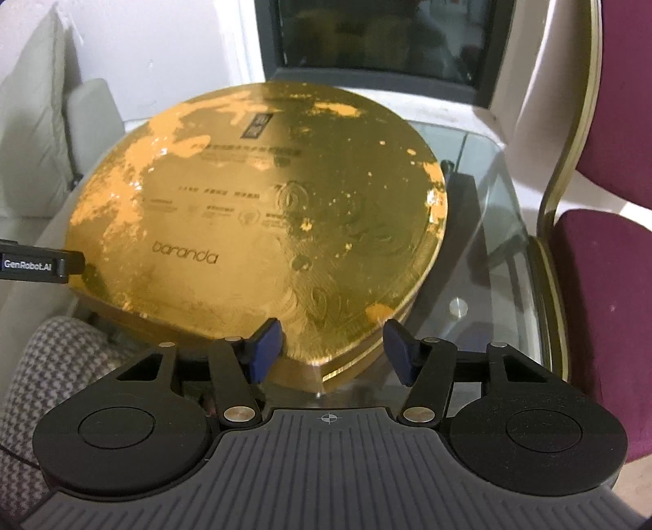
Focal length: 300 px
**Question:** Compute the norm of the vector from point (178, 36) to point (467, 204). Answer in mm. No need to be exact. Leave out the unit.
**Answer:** 579

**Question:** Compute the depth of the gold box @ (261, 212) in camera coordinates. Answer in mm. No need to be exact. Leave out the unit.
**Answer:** 216

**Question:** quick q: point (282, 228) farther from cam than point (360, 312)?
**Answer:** Yes.

